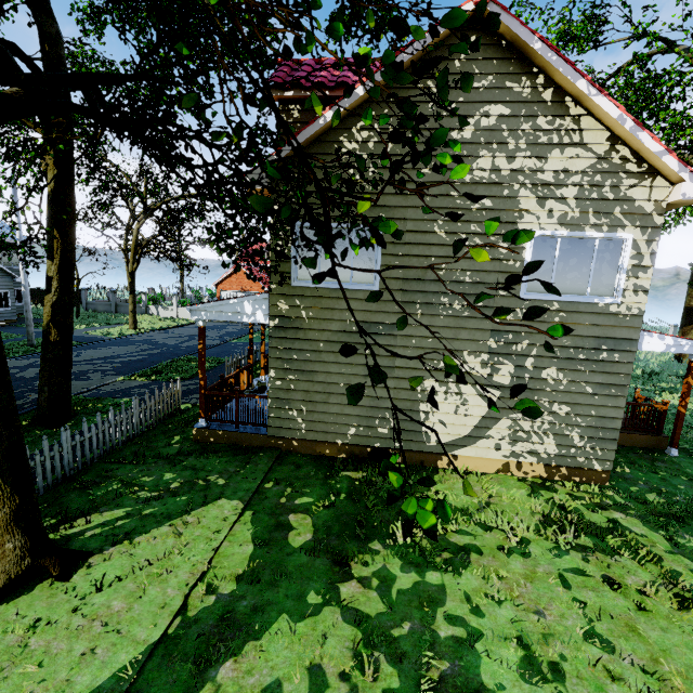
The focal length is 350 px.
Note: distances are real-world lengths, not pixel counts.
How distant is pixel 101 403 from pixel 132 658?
9.79 m

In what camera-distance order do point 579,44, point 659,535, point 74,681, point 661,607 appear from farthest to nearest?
1. point 579,44
2. point 659,535
3. point 661,607
4. point 74,681

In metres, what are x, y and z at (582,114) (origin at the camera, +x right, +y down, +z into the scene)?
(4.55, -4.49, 6.70)

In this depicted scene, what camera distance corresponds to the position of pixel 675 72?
15859 mm

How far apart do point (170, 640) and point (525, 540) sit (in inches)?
217

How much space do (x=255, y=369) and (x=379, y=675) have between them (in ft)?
43.9

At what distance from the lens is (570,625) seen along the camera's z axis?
4.50 meters

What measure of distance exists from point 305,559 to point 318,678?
5.43 feet

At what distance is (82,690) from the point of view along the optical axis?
11.5ft

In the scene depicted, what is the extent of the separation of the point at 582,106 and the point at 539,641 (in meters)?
8.87

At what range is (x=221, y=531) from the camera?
19.0 ft

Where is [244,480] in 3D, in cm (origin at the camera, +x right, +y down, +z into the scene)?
(-215, 281, 728)

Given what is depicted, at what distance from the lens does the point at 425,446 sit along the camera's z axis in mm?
8219

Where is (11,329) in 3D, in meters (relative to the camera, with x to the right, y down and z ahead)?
(-22.20, -1.11, 22.95)

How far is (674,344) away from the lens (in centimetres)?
909

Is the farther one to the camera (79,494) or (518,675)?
(79,494)

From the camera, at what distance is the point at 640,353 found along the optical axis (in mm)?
24734

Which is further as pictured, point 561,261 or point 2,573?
point 561,261

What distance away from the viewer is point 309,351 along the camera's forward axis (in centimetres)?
816

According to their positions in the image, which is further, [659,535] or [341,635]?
[659,535]

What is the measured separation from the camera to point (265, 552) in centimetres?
542

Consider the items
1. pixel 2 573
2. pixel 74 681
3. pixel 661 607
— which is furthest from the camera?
pixel 661 607

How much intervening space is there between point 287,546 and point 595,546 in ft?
17.1
